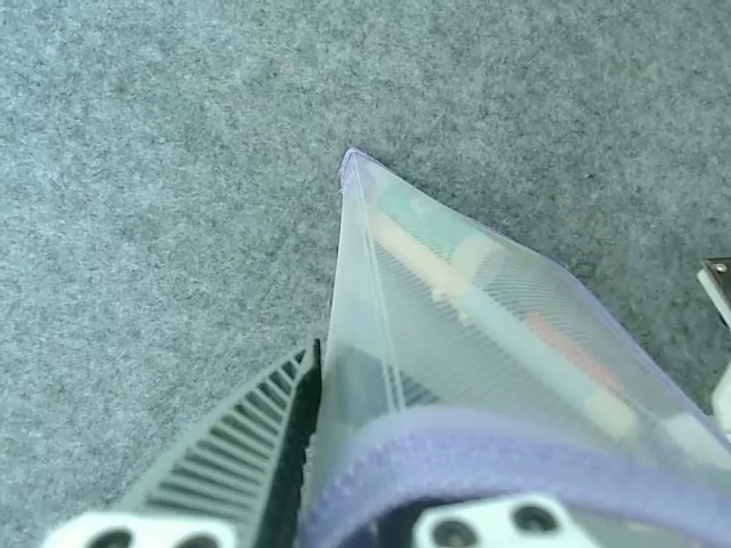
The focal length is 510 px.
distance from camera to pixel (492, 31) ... 27.1 centimetres
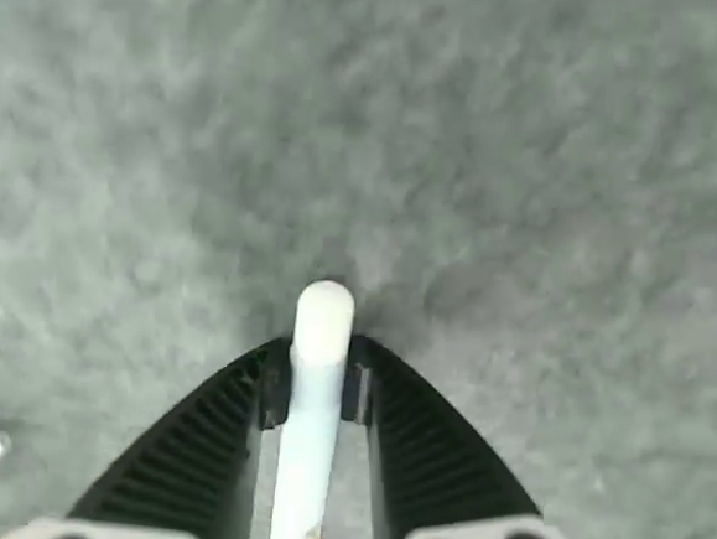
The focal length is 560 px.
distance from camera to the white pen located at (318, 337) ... 11.0 centimetres
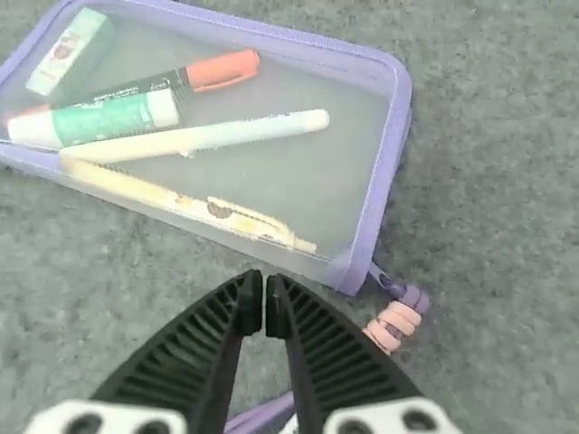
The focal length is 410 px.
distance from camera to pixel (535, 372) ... 19.1 centimetres
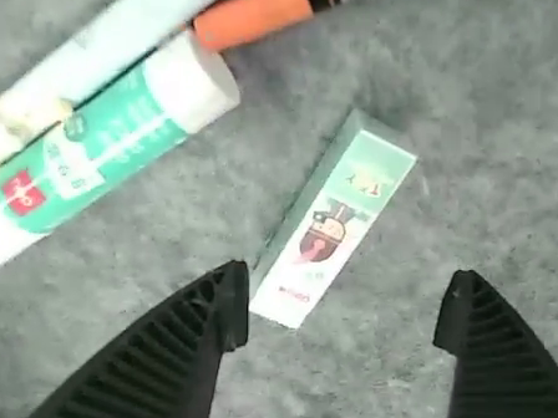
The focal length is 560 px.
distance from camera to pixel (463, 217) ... 15.4 centimetres
